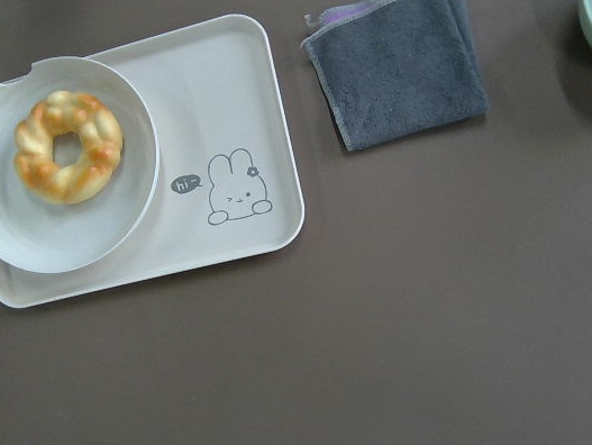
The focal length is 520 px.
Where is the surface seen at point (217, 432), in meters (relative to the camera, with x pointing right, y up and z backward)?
(-0.068, -0.181, -0.444)

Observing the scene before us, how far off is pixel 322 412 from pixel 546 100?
1.047 ft

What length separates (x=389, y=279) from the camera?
0.436 m

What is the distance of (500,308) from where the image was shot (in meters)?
0.418

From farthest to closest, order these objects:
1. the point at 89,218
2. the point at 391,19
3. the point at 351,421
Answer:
the point at 89,218 > the point at 391,19 > the point at 351,421

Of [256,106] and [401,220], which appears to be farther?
[256,106]

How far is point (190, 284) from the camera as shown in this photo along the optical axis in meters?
0.465

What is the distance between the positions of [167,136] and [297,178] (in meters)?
0.132

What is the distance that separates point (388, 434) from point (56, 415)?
0.300m

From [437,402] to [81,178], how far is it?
0.360 m

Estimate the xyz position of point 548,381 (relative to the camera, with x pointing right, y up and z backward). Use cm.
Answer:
(19.9, -12.5, -40.5)

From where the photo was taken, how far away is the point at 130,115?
487 millimetres

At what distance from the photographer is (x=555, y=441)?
0.398 m

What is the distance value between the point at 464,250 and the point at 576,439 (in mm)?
168

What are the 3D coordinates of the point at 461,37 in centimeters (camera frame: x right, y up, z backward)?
(13.9, 15.5, -44.3)

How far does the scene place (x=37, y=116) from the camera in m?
0.477

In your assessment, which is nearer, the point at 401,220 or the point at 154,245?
the point at 401,220

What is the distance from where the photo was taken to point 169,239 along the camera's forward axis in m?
0.473

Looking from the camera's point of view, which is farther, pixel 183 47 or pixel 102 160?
pixel 183 47

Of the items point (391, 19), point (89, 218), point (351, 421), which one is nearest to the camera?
point (351, 421)

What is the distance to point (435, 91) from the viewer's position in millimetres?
441

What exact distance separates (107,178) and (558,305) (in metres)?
0.398

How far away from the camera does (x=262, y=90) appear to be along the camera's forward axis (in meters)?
0.476
